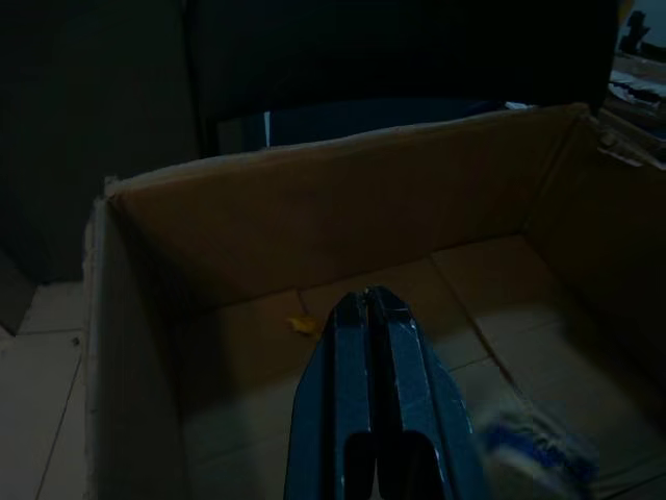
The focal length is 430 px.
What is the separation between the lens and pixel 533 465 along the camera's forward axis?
31.8cm

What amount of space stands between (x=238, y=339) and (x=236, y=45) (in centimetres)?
24.9

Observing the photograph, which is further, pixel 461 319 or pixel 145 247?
pixel 461 319

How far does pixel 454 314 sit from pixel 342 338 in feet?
1.140

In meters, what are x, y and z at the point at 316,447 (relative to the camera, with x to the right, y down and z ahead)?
(-0.003, 0.030, 0.064)

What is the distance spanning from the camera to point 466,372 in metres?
0.369

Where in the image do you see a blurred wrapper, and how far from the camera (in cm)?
[533, 446], 32.8 cm

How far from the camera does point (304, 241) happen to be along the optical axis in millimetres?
364

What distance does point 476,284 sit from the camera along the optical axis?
1.403 feet

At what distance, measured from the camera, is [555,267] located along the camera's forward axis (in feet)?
1.470

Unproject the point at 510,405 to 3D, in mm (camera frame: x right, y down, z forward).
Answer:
(142, 129, 351)

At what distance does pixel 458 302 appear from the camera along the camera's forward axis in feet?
1.364

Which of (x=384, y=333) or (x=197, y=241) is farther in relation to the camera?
(x=197, y=241)

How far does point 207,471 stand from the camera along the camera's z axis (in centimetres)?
30.5

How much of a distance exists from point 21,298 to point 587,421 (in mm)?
1014

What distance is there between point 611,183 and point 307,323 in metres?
0.297

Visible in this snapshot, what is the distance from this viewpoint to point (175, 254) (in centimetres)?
32.3

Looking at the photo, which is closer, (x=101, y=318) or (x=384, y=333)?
(x=384, y=333)
